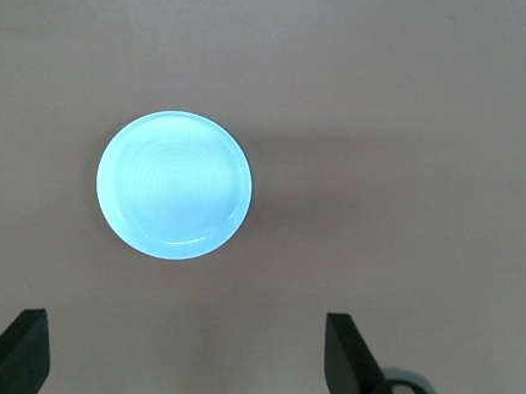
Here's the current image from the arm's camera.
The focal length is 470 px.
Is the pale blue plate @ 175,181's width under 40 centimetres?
Yes
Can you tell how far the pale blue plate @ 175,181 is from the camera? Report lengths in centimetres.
Approximately 57.9 centimetres
